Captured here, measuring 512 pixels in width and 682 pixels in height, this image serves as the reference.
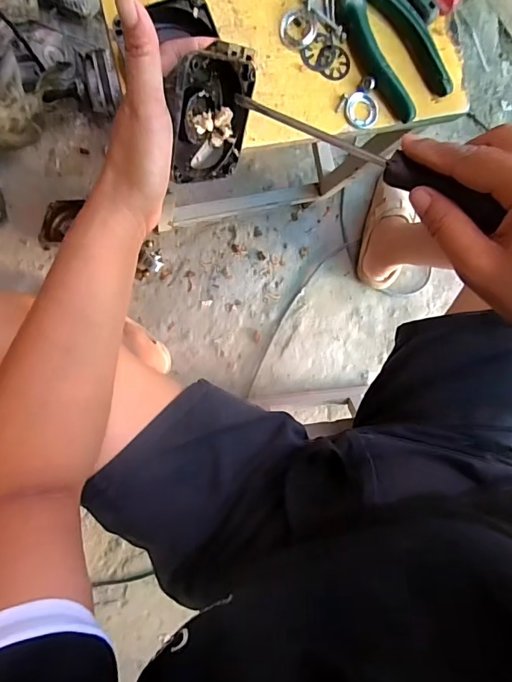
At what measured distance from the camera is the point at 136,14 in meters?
0.254

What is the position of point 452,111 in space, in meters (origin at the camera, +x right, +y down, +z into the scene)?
(0.195, -0.227, 0.444)

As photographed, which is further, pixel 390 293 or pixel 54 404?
pixel 390 293

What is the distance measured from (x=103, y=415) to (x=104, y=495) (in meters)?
0.087

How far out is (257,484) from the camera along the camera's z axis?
1.345 ft

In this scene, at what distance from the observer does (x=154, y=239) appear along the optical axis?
805 millimetres

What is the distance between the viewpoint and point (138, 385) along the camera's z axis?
1.316 feet

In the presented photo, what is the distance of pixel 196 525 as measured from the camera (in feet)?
1.314

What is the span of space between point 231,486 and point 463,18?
1036mm

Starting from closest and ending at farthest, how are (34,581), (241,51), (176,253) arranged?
(34,581)
(241,51)
(176,253)

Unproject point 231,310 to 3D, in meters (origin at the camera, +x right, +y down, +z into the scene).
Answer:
(-0.046, -0.056, 0.836)

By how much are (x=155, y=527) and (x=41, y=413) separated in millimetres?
171

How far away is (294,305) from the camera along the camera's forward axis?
33.75 inches

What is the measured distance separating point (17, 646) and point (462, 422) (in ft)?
1.319

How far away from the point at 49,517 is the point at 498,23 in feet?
3.868

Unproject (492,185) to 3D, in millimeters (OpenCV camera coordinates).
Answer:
(124, -82, 235)

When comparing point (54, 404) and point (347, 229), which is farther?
point (347, 229)

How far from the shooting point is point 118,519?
0.390 meters

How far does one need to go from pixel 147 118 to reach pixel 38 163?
24.54 inches

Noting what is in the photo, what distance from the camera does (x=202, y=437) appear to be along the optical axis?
16.01 inches

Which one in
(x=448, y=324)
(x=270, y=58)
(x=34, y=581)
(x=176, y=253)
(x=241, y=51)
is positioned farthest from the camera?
(x=176, y=253)

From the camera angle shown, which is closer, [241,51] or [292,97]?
[241,51]

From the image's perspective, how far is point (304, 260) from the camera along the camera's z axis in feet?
2.836
